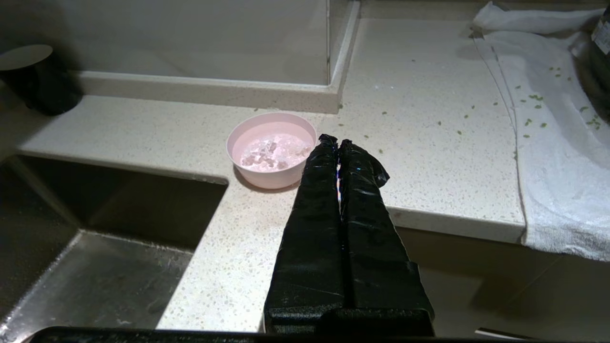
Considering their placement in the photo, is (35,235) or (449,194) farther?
(35,235)

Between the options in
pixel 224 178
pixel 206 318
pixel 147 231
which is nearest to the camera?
pixel 206 318

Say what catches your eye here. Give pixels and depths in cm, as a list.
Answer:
- sink [95,266]: 56.5 cm

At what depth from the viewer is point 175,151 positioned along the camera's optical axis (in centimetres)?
45.8

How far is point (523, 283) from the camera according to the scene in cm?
44.6

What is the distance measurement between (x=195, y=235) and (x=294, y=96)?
0.968 ft

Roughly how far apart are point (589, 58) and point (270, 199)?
0.554 meters

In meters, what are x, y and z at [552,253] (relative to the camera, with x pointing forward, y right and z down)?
(0.387, 0.303, 0.098)

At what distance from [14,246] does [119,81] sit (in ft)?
1.067

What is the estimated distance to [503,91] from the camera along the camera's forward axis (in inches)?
20.65

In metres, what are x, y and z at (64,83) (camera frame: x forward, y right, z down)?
(0.526, -0.420, -0.158)

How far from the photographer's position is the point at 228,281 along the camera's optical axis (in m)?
0.325

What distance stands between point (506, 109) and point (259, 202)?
41.6 cm

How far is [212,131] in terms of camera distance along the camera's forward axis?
1.597 ft

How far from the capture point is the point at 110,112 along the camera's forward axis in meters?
0.531

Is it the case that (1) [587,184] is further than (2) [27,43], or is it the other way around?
(2) [27,43]

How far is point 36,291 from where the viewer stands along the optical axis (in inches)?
21.22

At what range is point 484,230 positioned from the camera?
372mm
